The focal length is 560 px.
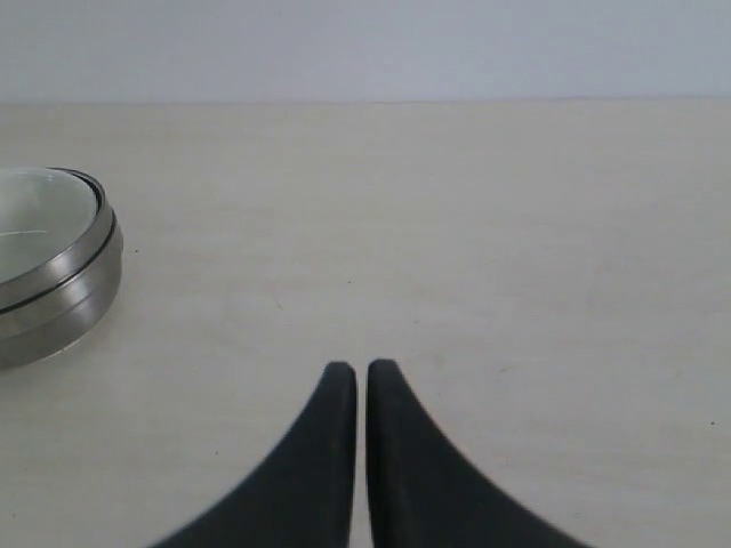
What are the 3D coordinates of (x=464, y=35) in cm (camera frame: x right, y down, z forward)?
(10.8, -23.1, 61.0)

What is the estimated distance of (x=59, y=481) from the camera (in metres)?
0.29

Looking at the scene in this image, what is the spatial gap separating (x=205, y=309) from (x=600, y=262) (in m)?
0.29

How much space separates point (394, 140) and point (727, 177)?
30.3 cm

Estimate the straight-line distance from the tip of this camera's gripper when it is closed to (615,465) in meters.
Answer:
0.22

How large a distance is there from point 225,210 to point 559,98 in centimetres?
40.1

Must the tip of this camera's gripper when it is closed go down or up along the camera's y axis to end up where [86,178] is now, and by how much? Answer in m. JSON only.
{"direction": "up", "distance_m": 0.080}

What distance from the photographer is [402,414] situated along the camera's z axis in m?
0.09

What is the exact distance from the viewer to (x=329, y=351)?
0.36 m

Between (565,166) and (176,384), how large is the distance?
1.271 ft

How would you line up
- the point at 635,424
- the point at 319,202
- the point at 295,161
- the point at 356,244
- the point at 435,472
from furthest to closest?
the point at 295,161 > the point at 319,202 > the point at 356,244 > the point at 635,424 > the point at 435,472

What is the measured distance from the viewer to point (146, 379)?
34.4cm

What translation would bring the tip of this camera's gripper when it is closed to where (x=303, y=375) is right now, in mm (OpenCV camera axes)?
(-36, 44, 221)

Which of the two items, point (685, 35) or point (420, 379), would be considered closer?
point (420, 379)

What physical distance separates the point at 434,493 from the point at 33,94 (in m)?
0.79

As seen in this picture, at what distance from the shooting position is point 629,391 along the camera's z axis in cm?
32.2

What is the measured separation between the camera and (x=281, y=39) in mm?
631

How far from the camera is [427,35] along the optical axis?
2.014 feet

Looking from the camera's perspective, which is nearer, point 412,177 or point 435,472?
point 435,472

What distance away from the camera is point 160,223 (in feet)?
1.58

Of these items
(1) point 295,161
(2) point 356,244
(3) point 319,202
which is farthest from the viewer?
(1) point 295,161

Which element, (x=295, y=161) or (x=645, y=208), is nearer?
(x=645, y=208)

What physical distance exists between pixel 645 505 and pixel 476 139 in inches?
15.32

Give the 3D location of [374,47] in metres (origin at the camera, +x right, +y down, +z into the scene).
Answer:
(0.011, -0.226, 0.627)

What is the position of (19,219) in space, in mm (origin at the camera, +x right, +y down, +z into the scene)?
(-238, -21, 393)

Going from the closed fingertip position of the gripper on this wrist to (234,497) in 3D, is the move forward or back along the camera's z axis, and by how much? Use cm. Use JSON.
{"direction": "back", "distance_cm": 5.1}

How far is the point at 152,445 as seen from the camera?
30.7 cm
